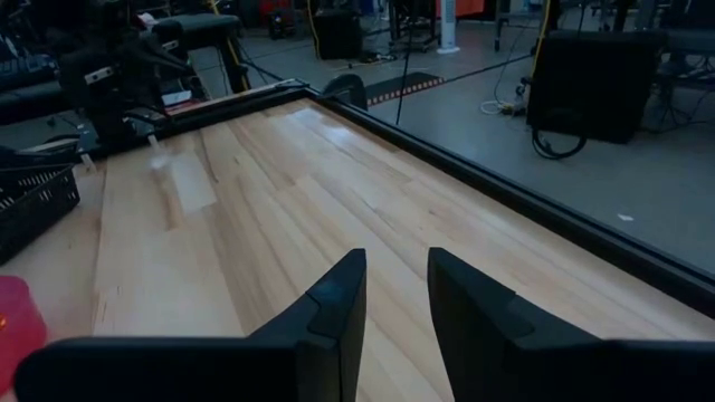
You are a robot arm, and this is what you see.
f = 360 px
The spot at x=388, y=338 has a depth from the camera of 0.26 meters.
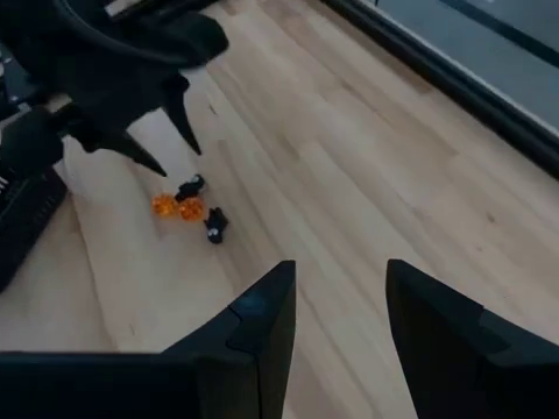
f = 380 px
The spot at x=144, y=343 has a depth from the camera of 0.32 meters.
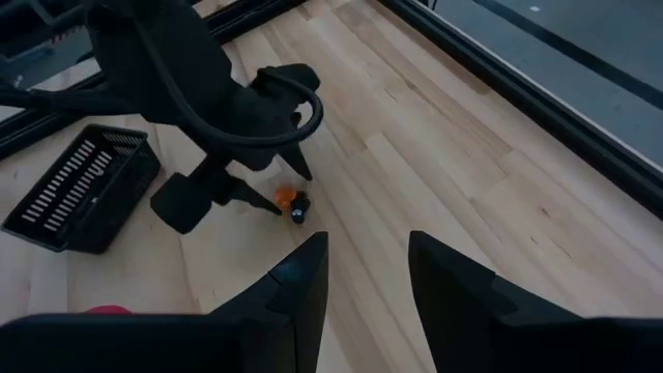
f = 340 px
The spot at x=591, y=269 has a depth from the camera of 0.27 meters.
